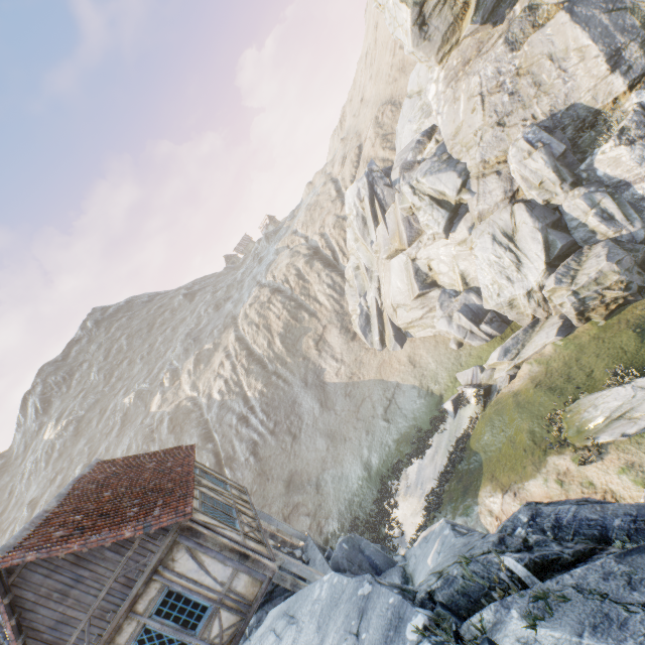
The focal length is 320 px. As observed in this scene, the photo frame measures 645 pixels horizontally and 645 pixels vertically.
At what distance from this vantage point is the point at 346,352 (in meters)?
33.4

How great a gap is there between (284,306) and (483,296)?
91.2ft

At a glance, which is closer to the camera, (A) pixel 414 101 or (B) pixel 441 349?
(B) pixel 441 349

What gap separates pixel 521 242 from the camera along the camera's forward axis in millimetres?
18312

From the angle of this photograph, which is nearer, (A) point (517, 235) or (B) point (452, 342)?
(A) point (517, 235)

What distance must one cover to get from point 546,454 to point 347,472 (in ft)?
51.0

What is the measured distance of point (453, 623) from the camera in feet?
15.2

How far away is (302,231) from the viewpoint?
54500 mm

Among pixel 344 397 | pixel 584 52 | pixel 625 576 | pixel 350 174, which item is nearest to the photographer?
pixel 625 576

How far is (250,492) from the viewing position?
30625 millimetres

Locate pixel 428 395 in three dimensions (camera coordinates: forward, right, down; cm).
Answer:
(2308, 761, 523)

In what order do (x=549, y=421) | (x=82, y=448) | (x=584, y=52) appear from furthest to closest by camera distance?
(x=82, y=448) > (x=584, y=52) > (x=549, y=421)

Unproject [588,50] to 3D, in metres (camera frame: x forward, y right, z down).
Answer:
(15.21, 12.53, -12.81)

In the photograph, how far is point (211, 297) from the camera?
78500mm

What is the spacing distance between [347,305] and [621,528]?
3127 centimetres

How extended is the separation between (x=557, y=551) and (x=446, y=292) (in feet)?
67.8

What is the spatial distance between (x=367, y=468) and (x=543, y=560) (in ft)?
67.4

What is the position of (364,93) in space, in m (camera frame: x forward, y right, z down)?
(56.28, 7.30, -40.01)

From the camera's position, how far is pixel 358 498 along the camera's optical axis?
75.1 feet

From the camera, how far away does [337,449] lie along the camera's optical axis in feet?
90.2

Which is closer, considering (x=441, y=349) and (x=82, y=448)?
(x=441, y=349)

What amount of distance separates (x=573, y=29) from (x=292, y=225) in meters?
53.4

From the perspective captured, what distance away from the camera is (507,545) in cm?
536
